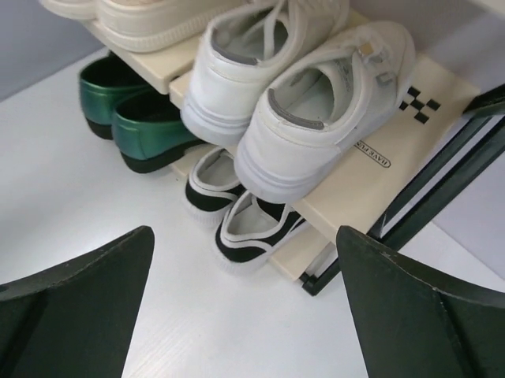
Which direction, left or right, do you sweep the green shoe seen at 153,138 to get it farther from the gripper, as the camera sees it?
left

Which would be the incorrect pick if the instruction was 'take the one on the right in this view', the green shoe or the black-and-white sneaker seen at 256,226?
the green shoe

If pixel size alone were used to judge real size, would that method overestimate or underestimate the green shoe relative to the white sneaker seen at 249,43?
underestimate

If a portrait-mode effect kept the foreground crisp and blurred the background, which of the white sneaker seen at 249,43 or the green shoe would end up sharper?
the white sneaker

